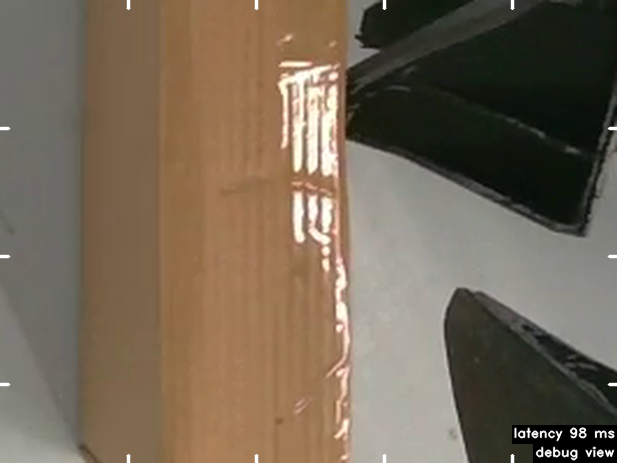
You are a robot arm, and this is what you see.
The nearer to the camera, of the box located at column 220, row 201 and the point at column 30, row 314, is the box located at column 220, row 201.
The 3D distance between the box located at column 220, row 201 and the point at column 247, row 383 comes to 47 mm.
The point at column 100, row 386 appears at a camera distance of 271 mm.
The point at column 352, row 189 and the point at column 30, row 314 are 127 mm apart.
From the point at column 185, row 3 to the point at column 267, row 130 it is 38 mm.
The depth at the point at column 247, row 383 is 230 mm.
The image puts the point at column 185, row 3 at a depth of 217 mm.
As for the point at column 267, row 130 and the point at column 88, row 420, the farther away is the point at column 88, row 420.
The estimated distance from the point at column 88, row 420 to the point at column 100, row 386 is 22 mm.
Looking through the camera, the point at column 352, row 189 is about 344 mm away.
